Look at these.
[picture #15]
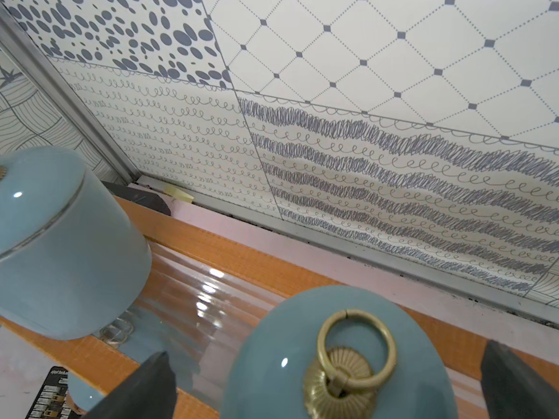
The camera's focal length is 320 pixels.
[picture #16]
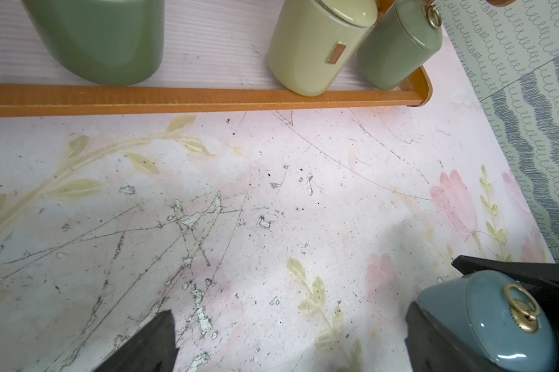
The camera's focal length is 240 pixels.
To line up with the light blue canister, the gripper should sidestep right.
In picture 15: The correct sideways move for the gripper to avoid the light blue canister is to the right.
